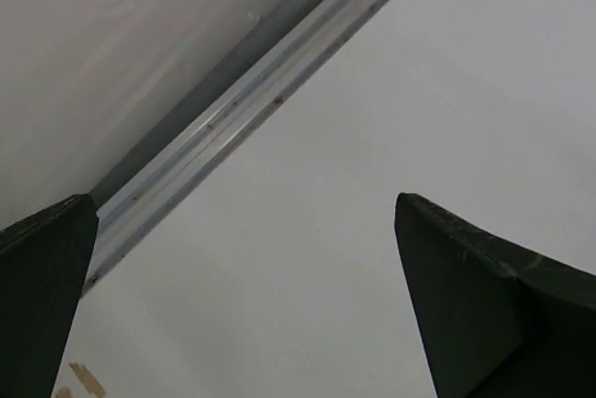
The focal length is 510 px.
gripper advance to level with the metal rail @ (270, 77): 23 centimetres
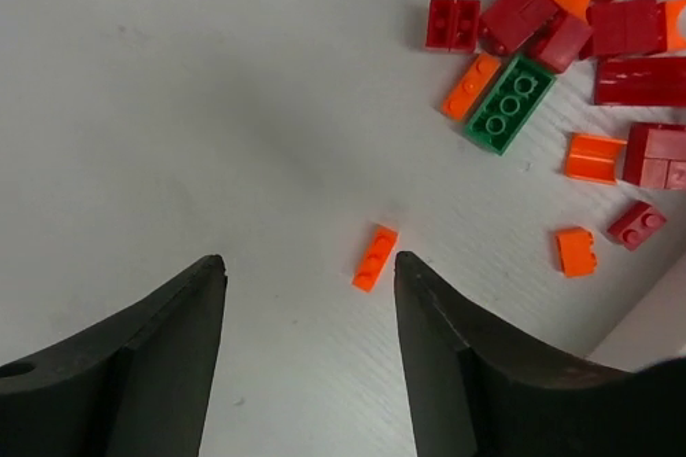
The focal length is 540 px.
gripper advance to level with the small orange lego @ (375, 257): 3 centimetres
